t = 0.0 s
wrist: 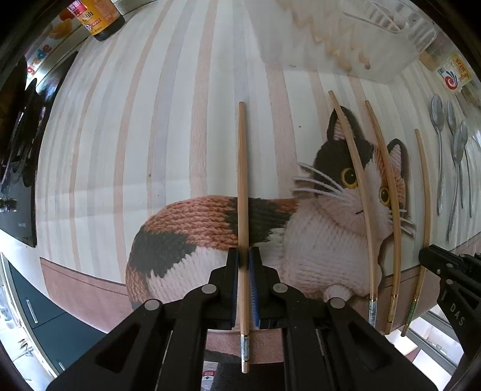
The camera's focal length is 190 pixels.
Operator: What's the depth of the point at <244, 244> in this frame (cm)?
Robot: around 12.5 centimetres
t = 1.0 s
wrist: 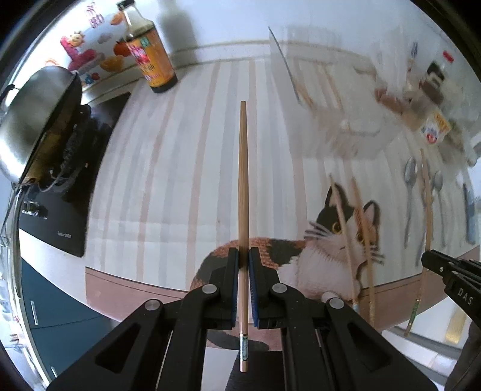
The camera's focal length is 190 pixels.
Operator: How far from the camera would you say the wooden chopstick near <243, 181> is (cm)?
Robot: around 13.4 centimetres
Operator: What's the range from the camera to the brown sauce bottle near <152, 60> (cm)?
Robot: around 23.9 centimetres
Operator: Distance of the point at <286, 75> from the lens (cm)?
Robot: around 30.6 centimetres
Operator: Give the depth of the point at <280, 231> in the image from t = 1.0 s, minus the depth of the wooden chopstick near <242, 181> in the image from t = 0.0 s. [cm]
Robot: 10.0 centimetres
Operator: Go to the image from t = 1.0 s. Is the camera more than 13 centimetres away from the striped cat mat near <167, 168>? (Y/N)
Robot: Y
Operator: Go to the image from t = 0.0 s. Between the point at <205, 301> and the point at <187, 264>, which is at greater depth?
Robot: the point at <187, 264>
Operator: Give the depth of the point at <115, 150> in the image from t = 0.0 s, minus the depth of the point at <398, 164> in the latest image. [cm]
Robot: -10.1 centimetres
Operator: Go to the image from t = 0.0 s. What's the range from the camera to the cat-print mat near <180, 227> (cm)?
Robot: around 13.1 centimetres
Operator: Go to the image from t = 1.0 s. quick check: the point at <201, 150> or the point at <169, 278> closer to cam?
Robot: the point at <169, 278>
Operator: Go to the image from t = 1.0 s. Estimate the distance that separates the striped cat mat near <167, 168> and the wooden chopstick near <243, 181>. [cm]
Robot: around 17.9 centimetres
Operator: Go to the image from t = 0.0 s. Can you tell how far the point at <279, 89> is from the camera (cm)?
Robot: around 13.0 centimetres
